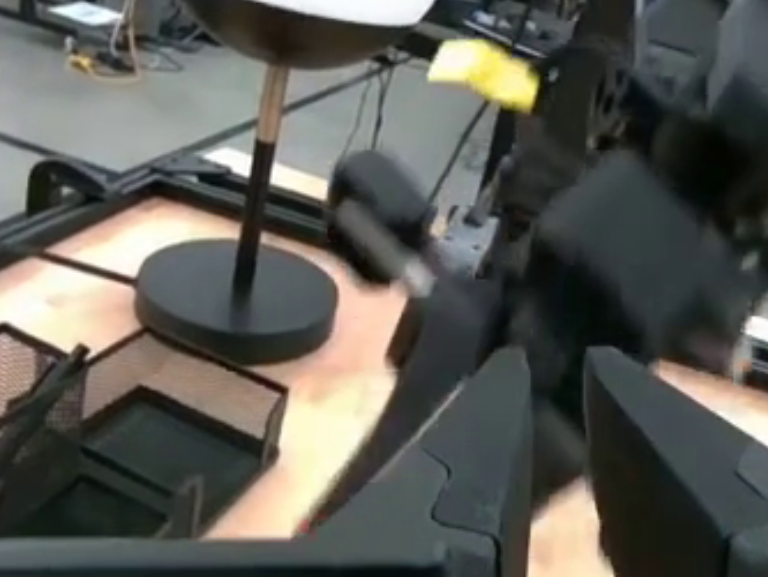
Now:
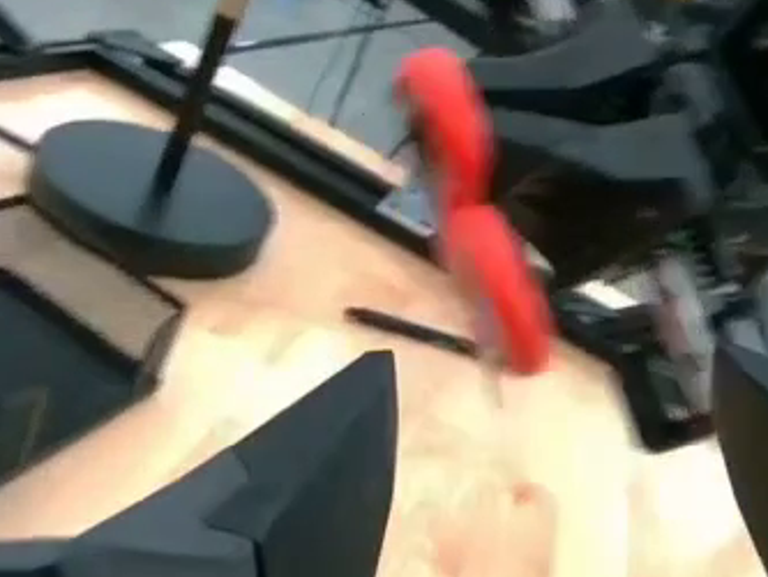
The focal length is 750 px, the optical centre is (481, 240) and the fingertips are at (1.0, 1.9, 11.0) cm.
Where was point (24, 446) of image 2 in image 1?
[193, 522]
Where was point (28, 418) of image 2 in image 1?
[193, 499]
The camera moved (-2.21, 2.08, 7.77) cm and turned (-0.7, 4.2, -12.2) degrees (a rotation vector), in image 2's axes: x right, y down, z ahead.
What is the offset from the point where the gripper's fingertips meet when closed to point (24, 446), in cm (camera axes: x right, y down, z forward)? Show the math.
Match in image 1: (193, 522)
Lens distortion: small
With the camera's turn undone = (193, 522) rotated by (0.7, -4.2, 12.2) degrees = (75, 446)
Disparity in x = 75 − 24 = 51 px
Pixels from centre = 75 − 481 = -406 px
Depth = (focal length × move right − pixels from centre × move ahead) ÷ disparity = (750 × (-2.21) − (-406) × 7.77) ÷ 51 = (-1657.5 − (-3154.62)) ÷ 51 = 1497.12 ÷ 51 = 29.4 cm
Right of the camera ≈ -18.1 cm
Down from the camera ≈ 8.2 cm
From the fingertips = (right, down, depth) − fingertips = (-18.1, 8.2, 29.4) − (1.0, 1.9, 11.0) = (-19.1, 6.3, 18.4) cm
Between the fingers? no
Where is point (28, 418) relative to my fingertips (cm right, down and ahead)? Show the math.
Match in image 1: (193, 499)
Lens distortion: small
With the camera's turn undone = (193, 499) rotated by (0.7, -4.2, 12.2) degrees = (80, 423)
Disparity in x = 80 − 28 = 52 px
Pixels from centre = 80 − 481 = -401 px
Depth = (focal length × move right − pixels from centre × move ahead) ÷ disparity = (750 × (-2.21) − (-401) × 7.77) ÷ 52 = (-1657.5 − (-3115.77)) ÷ 52 = 1458.27 ÷ 52 = 28.0 cm
Right of the camera ≈ -17.1 cm
Down from the camera ≈ 6.8 cm
From the fingertips = (right, down, depth) − fingertips = (-17.1, 6.8, 28.0) − (1.0, 1.9, 11.0) = (-18.1, 4.9, 17.0) cm
Between the fingers? no
